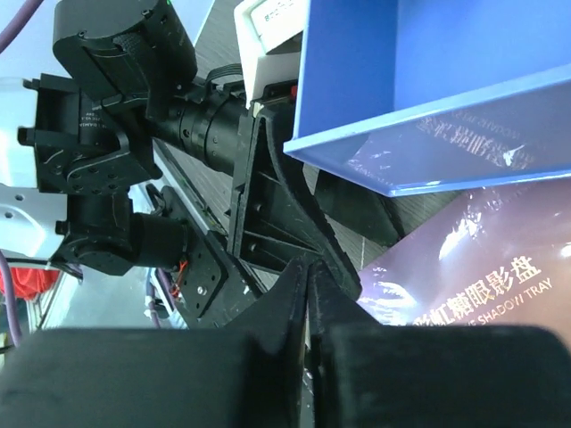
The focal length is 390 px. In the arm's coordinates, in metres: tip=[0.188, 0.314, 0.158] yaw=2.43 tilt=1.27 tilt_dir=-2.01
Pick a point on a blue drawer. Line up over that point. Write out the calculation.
Blue drawer: pixel (442, 131)
Going straight down, the gripper lands at: (447, 292)
Offset right in the picture: about 0.059 m
Offset up in the picture: about 0.035 m
Picture right, in the arm's axes = (cos(yaw), sin(yaw)) = (cos(2.43), sin(2.43)) = (-0.757, 0.653)
Picture up, in the arm's axes = (-sin(yaw), cos(yaw)) = (-0.653, -0.757)
Move = offset right * picture right + offset up * picture up = 0.059 * (-0.757, 0.653) + 0.035 * (-0.653, -0.757) = (-0.068, 0.012) m
Target = tip + move = (0.188, 0.314) + (-0.068, 0.012) = (0.120, 0.326) m
Length of the move = sqrt((-0.068)^2 + 0.012^2) = 0.069 m
Lined up to begin with (within 0.02 m)? 0.069 >= 0.02, so no
